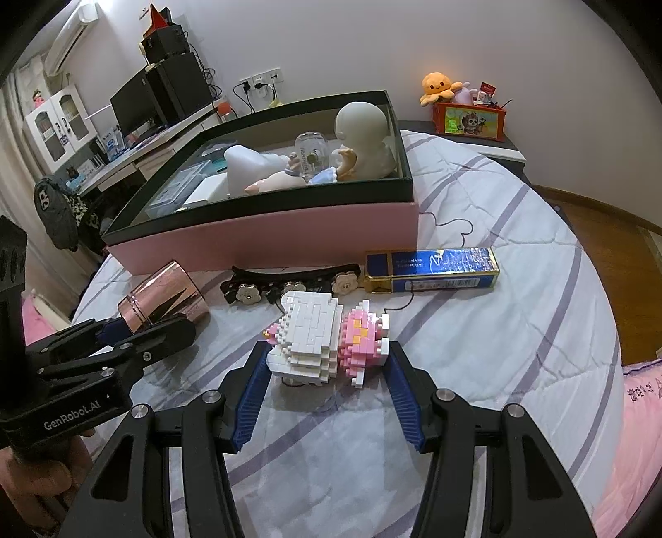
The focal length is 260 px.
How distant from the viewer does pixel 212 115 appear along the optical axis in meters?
1.05

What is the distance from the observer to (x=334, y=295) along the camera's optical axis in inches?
5.90

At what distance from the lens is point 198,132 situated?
994 mm

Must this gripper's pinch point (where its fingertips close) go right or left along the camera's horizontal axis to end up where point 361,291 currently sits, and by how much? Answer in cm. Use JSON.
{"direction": "right", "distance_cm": 2.0}

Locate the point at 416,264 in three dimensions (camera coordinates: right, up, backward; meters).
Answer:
(0.050, 0.011, -0.136)

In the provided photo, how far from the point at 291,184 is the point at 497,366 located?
16.6cm

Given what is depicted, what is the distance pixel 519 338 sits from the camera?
0.347 feet

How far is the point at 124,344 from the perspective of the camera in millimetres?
99

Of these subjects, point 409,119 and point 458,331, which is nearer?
point 458,331

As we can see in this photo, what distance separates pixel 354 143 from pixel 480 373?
0.588 feet

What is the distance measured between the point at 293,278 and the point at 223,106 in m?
1.42

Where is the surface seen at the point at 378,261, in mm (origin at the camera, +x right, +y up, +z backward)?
(30, 13, -144)

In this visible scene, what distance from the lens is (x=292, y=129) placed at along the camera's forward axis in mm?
299

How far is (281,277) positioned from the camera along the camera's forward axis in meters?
0.16

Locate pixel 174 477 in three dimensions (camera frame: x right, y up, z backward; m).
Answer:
(-0.087, -0.112, -0.096)

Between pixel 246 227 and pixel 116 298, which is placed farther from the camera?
pixel 116 298

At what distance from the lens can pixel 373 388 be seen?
113 millimetres

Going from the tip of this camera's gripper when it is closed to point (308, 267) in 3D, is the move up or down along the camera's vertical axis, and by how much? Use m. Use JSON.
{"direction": "up", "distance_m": 0.048}

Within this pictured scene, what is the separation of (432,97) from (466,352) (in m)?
1.13

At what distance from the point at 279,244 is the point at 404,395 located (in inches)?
4.44

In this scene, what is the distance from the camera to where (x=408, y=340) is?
0.405ft

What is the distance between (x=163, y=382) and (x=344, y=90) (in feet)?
4.50

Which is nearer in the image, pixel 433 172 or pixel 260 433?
pixel 260 433

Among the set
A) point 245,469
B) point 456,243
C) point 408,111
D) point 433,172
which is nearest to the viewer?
point 245,469

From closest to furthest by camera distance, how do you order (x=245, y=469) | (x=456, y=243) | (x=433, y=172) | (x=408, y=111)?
(x=245, y=469), (x=456, y=243), (x=433, y=172), (x=408, y=111)

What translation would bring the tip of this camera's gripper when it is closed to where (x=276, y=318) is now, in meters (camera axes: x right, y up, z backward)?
(-0.031, 0.016, -0.021)

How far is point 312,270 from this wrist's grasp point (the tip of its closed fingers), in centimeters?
5.3
